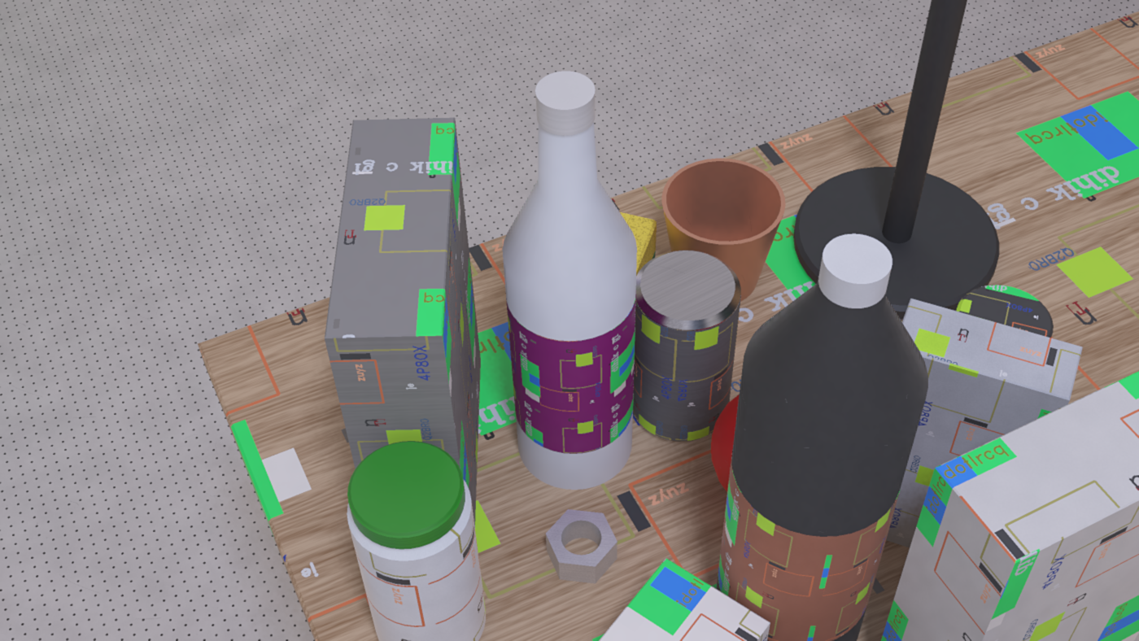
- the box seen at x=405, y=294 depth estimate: 719 mm.
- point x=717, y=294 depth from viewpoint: 851 mm.
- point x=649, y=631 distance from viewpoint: 764 mm.
